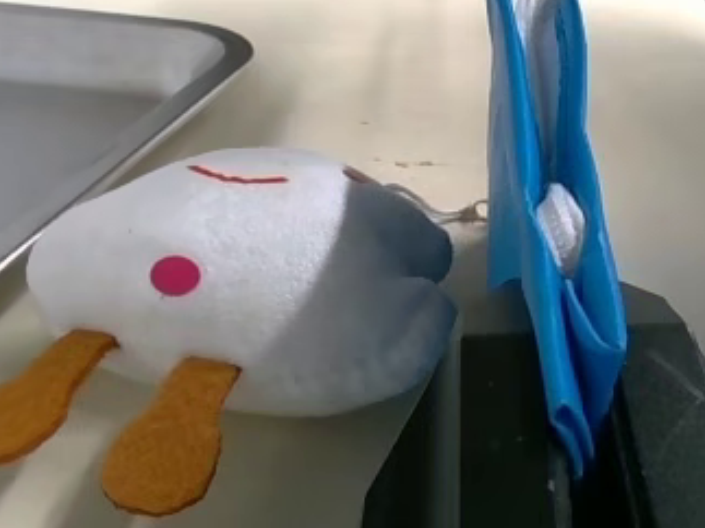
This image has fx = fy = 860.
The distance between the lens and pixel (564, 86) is 9.7 cm.
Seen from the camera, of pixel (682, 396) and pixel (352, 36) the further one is pixel (352, 36).
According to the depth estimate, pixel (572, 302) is 7.3 cm from the camera.
